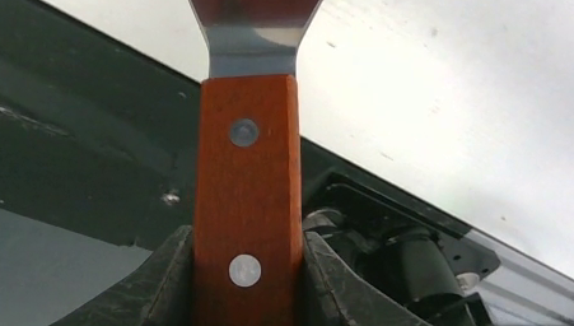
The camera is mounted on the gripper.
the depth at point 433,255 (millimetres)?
381

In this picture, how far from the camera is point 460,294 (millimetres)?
347

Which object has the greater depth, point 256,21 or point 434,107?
point 434,107

